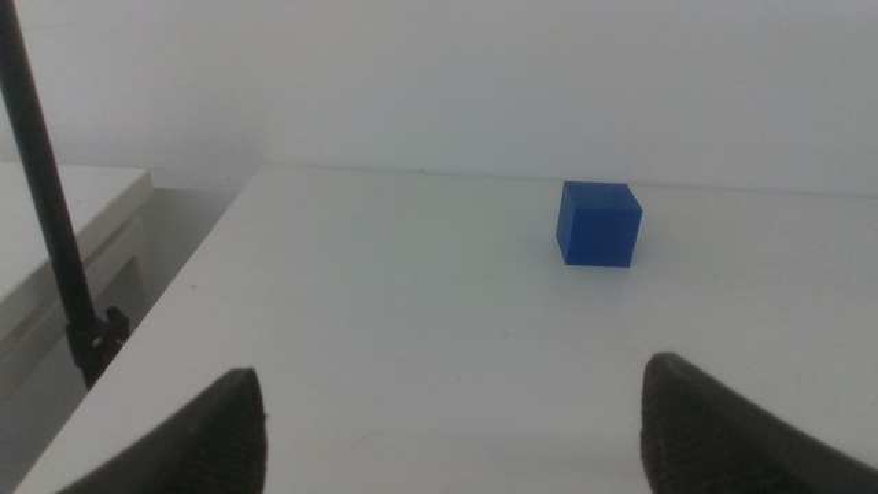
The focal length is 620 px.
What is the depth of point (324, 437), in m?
0.330
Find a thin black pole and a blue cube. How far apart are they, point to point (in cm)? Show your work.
Thin black pole: pixel (48, 206), depth ≈ 42.9 cm
Blue cube: pixel (600, 222), depth ≈ 46.7 cm
Offset across the image ≈ 39.0 cm
Depth offset = 46.7 − 42.9 = 3.8 cm
Distance = √(offset across the image² + depth offset²) = √(39.0² + 3.8²) = 39.2 cm
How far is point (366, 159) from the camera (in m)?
0.644
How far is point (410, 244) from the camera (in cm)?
51.5
